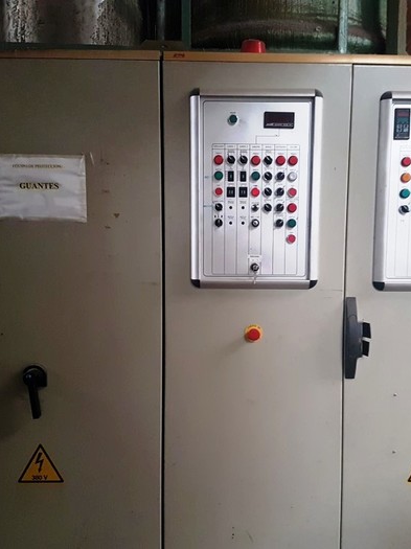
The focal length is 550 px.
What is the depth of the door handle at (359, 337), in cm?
179.6
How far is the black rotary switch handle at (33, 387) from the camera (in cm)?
178.0
